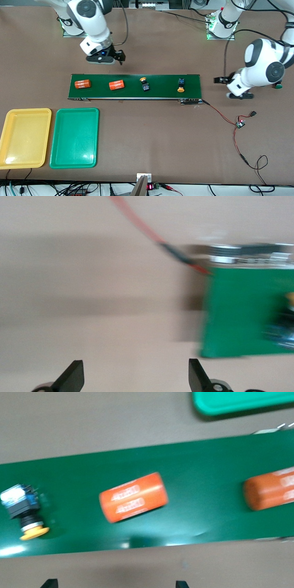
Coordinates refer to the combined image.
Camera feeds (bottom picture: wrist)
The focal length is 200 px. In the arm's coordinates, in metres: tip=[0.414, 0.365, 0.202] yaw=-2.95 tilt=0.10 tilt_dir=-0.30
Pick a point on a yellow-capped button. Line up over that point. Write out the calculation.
Yellow-capped button: pixel (23, 512)
Going straight down, the gripper lands at: (131, 547)
Error right in the image ≈ -0.148 m
Error up in the image ≈ 0.054 m
Image right, in the arm's axes = (cos(yaw), sin(yaw)) = (cos(-2.95), sin(-2.95)) = (-0.982, -0.190)
Image up, in the arm's axes = (-sin(yaw), cos(yaw)) = (0.190, -0.982)
Move = error right · image right + error up · image up = -0.148 · (-0.982, -0.190) + 0.054 · (0.190, -0.982) = (0.156, -0.025) m
Goal = tip + move = (0.414, 0.365) + (0.156, -0.025) = (0.570, 0.340) m
Length of the move = √(0.156² + (-0.025)²) = 0.158 m
Lined up before the move (within 0.02 m)? 0.158 ≥ 0.02, so no
